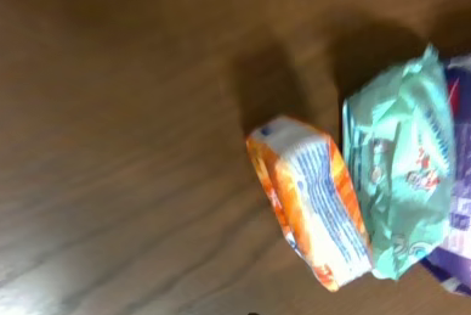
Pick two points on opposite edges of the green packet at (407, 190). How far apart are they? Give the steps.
Real size ≈ 9.6 cm
Endpoints: (386, 70), (420, 258)
Apparent size = √((420 - 386)² + (258 - 70)²) = 191 px
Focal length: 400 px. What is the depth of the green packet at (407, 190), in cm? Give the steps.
Depth = focal length · real size / apparent size = 400 · 9.6 / 191 = 20.1 cm
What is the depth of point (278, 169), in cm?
16.2
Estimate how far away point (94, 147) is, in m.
0.179
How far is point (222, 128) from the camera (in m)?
0.197
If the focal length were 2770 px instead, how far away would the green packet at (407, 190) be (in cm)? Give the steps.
Depth = focal length · real size / apparent size = 2770 · 9.6 / 191 = 139.2 cm
